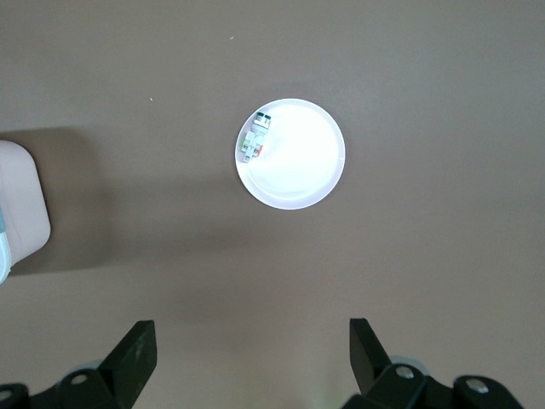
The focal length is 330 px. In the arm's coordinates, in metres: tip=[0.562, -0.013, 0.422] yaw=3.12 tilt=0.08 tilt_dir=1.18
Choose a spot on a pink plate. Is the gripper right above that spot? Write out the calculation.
Pink plate: at (306, 183)
Going straight down, the gripper lands at: (272, 194)
Error right in the picture: about 0.061 m
Error up in the picture: about 0.018 m
Picture right, in the arm's axes = (cos(yaw), sin(yaw)) = (cos(3.12), sin(3.12)) = (-1.000, 0.022)
Picture up, in the arm's axes = (-sin(yaw), cos(yaw)) = (-0.022, -1.000)
Move = error right * picture right + error up * picture up = 0.061 * (-1.000, 0.022) + 0.018 * (-0.022, -1.000) = (-0.061, -0.017) m
Goal = tip + move = (0.562, -0.013) + (-0.061, -0.017) = (0.501, -0.030) m
Distance to move = sqrt((-0.061)^2 + (-0.017)^2) = 0.063 m
Lined up (within 0.02 m)? 0.063 >= 0.02, so no
